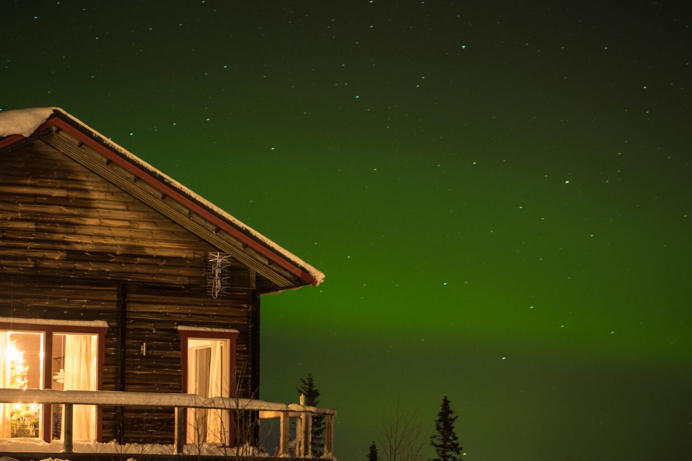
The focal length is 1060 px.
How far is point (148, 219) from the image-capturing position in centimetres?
2008

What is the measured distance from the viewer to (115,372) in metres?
19.7

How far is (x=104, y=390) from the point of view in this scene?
64.7ft

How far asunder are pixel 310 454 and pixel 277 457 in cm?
168

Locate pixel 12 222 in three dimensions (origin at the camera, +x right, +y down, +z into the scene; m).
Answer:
(-6.00, -0.15, 19.07)

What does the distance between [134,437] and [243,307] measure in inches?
126

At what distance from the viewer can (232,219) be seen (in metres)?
20.0

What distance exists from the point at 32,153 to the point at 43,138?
0.35 metres

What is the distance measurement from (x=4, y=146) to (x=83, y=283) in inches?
112

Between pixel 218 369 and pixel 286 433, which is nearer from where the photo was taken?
pixel 286 433

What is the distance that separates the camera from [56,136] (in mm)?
19402

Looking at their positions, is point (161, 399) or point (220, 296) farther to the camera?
point (220, 296)

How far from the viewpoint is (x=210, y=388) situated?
20.7m

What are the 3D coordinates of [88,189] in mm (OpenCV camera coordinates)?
(-4789, -755, 19723)

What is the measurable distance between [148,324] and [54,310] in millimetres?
1776

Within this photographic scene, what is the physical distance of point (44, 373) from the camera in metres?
19.1

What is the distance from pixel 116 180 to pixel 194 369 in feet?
13.1

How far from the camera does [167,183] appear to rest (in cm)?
1966

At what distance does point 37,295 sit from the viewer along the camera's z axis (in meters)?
19.2

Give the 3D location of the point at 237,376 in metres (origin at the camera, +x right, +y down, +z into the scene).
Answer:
(-2.06, 2.75, 20.14)
